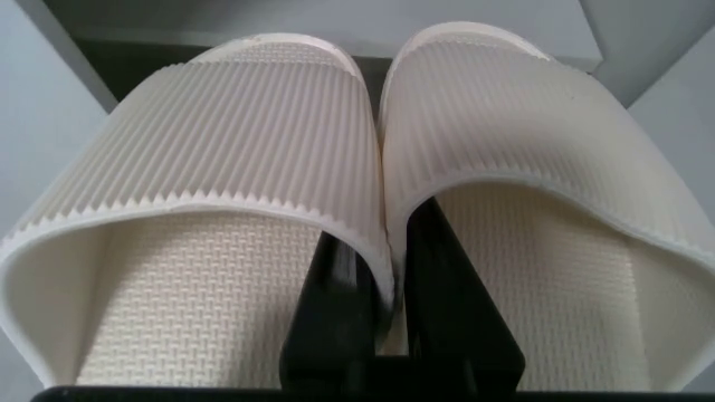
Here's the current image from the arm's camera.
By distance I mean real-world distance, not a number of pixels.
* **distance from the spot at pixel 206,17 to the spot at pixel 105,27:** 6.7 cm
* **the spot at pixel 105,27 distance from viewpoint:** 23.7 cm
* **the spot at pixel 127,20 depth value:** 23.8 cm
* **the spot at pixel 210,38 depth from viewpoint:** 22.9 cm
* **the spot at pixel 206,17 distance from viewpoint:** 23.5 cm
